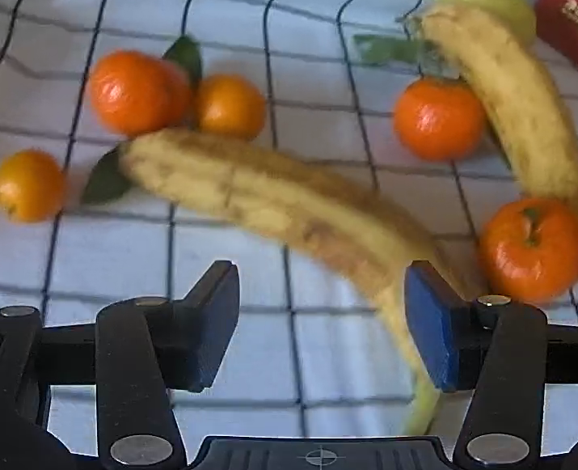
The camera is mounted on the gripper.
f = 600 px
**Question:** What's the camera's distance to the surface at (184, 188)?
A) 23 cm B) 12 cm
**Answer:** A

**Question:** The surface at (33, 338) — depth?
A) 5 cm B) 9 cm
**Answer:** B

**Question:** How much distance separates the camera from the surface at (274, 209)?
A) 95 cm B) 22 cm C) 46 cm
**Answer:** B

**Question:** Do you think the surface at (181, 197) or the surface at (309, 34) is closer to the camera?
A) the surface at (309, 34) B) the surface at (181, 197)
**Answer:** B

